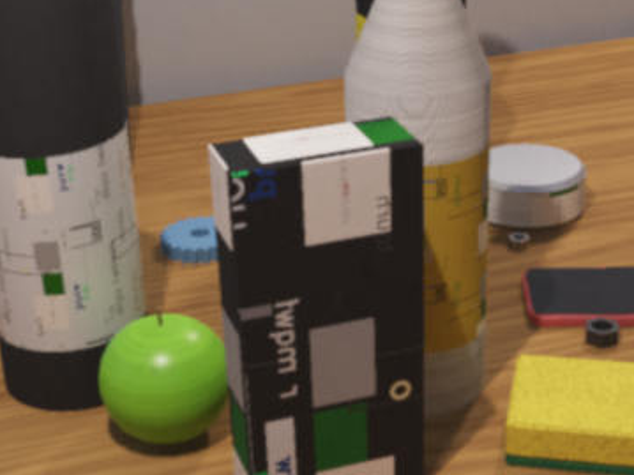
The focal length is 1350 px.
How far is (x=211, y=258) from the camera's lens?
936 mm

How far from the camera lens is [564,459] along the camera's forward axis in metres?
0.696

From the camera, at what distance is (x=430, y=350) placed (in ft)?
2.402

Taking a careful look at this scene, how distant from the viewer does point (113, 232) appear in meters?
0.739

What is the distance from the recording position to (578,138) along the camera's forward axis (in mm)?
1115

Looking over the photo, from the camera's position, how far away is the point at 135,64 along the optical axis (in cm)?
123.1

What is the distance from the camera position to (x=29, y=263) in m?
0.728

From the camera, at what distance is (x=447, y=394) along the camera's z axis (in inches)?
29.41
